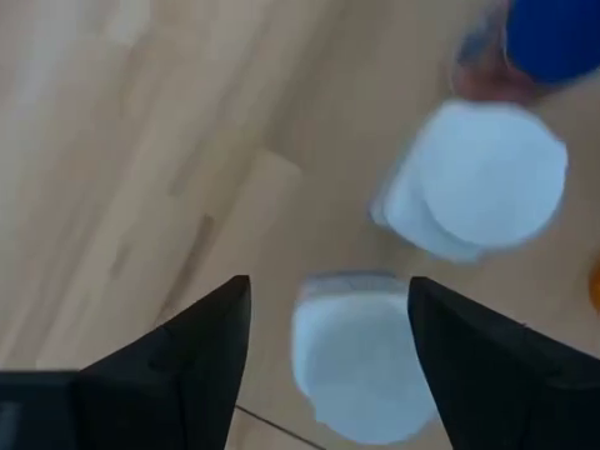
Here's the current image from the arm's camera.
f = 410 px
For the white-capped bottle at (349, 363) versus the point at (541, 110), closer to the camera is the white-capped bottle at (349, 363).
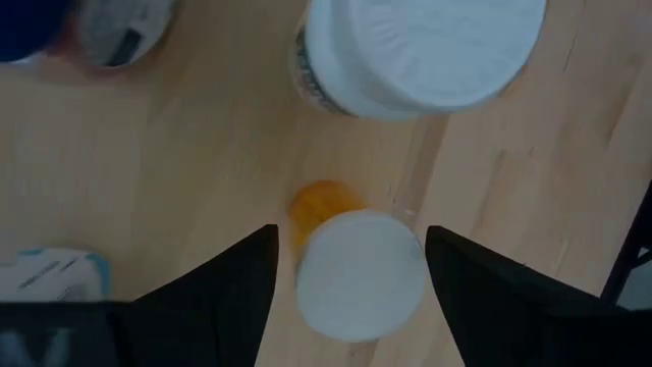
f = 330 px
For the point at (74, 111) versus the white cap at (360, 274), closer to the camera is the white cap at (360, 274).
